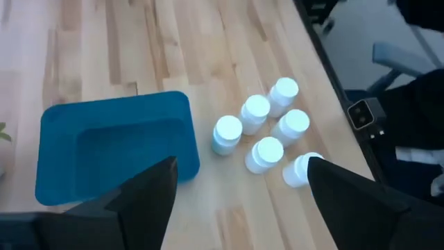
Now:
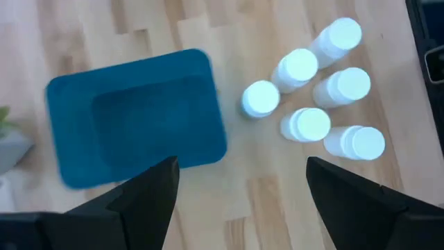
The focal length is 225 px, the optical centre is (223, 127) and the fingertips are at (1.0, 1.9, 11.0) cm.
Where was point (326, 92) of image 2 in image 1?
[279, 129]
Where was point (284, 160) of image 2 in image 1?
[249, 192]
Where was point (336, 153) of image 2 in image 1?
[293, 183]
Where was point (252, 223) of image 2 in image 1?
out of view
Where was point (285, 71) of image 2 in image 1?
[246, 110]
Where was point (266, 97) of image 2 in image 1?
[232, 127]
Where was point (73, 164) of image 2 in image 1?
[49, 185]
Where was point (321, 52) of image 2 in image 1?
[273, 101]
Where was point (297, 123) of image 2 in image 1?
[258, 150]
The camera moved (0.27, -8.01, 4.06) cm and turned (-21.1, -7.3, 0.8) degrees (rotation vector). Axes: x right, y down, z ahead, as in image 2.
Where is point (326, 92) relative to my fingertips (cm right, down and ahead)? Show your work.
In image 1: (279, 129)
Lens distortion: small
Corrected for the turn = (279, 129) rotated by (21.1, 7.3, -0.8) degrees = (316, 39)
Shift in y = 39 - 92 = -53 px
Pixels from centre = 39 - 127 = -88 px
Depth = (focal length * move down - pixels from centre * move ahead) / shift = (225 * (-8.01) - (-88) * 4.06) / (-53) = (-1802.25 - (-357.28)) / (-53) = -1444.97 / (-53) = 27.3 cm
Right of the camera = (x - centre x) * depth / focal length = (326 - 223) * 27.3 / 225 = 12.5 cm
Down from the camera = (y - centre y) * depth / focal length = (92 - 127) * 27.3 / 225 = -4.2 cm
Offset = (right, down, depth) - fingertips = (12.5, -4.2, 27.3) - (1.0, 1.9, 11.0) = (11.5, -6.1, 16.3) cm
If I closed now, would that point be between the fingertips? no
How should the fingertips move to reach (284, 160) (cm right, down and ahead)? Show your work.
In image 1: (249, 192)
Lens distortion: small
Corrected for the turn = (249, 192) rotated by (21.1, 7.3, -0.8) degrees = (278, 107)
Shift in y = 107 - 160 = -53 px
Pixels from centre = 107 - 127 = -20 px
Depth = (focal length * move down - pixels from centre * move ahead) / shift = (225 * (-8.01) - (-20) * 4.06) / (-53) = (-1802.25 - (-81.2)) / (-53) = -1721.05 / (-53) = 32.5 cm
Right of the camera: about 8.7 cm
Down from the camera: about 4.9 cm
Offset = (right, down, depth) - fingertips = (8.7, 4.9, 32.5) - (1.0, 1.9, 11.0) = (7.7, 3.0, 21.5) cm
If I closed now, would that point be between the fingertips? no
